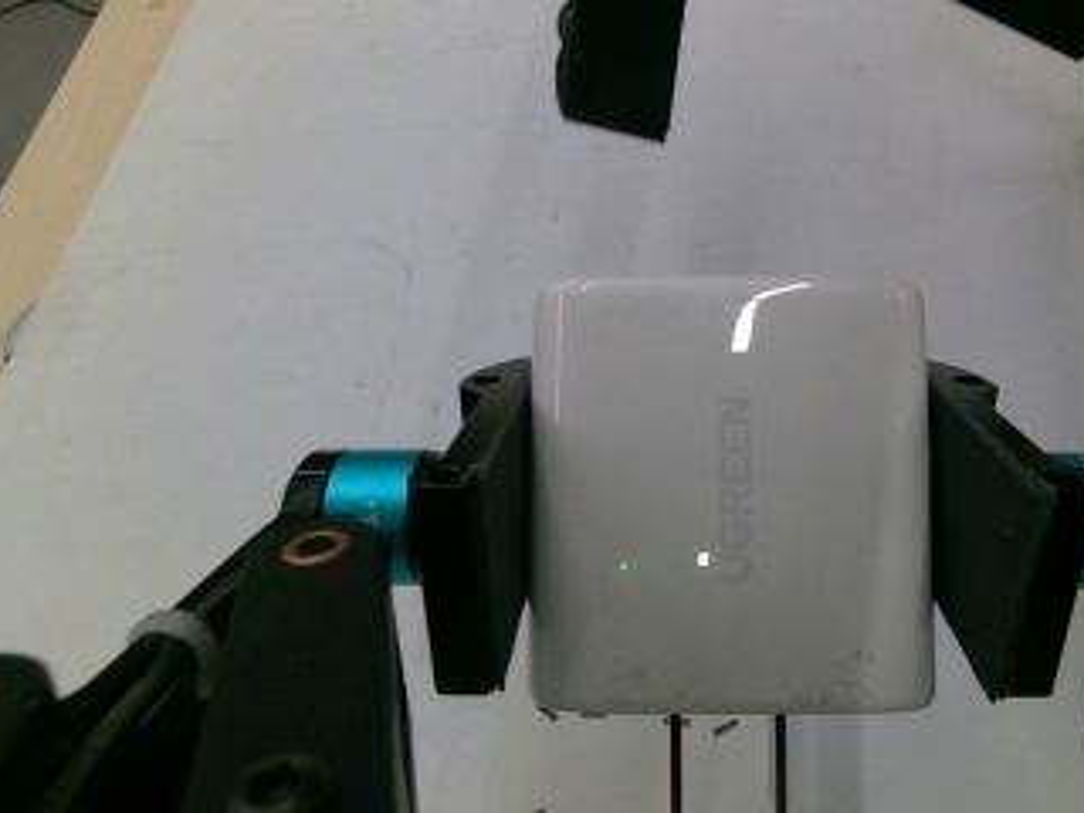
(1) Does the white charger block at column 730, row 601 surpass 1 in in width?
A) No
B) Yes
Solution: B
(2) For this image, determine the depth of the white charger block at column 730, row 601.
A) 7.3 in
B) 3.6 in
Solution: B
